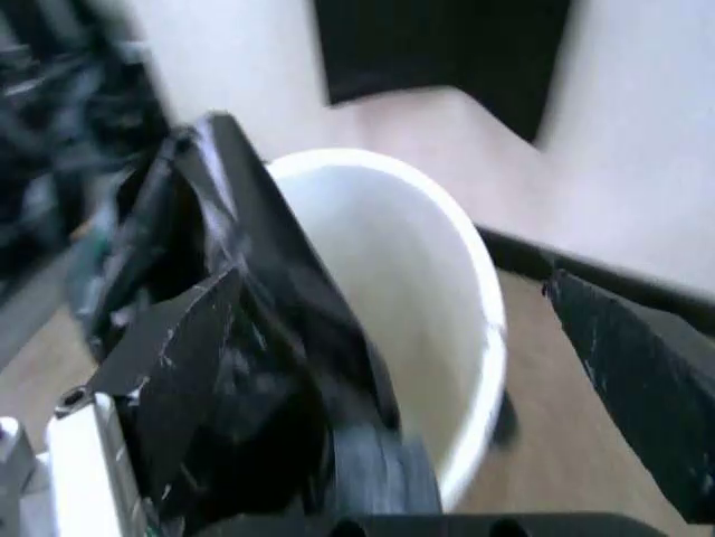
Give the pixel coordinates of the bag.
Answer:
(250, 302)

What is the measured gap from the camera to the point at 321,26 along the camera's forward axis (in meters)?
0.43

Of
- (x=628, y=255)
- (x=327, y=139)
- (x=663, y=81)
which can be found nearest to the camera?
(x=663, y=81)

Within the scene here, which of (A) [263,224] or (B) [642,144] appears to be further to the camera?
(B) [642,144]

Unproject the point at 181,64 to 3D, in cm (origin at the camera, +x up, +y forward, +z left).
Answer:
(30.4, 71.9, 33.7)

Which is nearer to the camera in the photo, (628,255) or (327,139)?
(628,255)

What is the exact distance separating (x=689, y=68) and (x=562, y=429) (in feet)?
1.02

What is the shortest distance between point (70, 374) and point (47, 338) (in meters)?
0.10

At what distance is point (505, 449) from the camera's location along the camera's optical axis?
1.432 feet

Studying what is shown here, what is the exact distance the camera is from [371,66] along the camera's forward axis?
0.45 metres

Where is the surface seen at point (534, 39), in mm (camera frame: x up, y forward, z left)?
(164, 343, -176)

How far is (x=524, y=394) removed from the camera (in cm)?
46.9

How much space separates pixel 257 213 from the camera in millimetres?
180

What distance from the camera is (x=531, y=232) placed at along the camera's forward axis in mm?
519

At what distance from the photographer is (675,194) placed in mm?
399

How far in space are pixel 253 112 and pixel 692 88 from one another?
626 millimetres

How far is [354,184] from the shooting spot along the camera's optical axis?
32.0 cm

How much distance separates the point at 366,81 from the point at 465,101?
5.08 inches
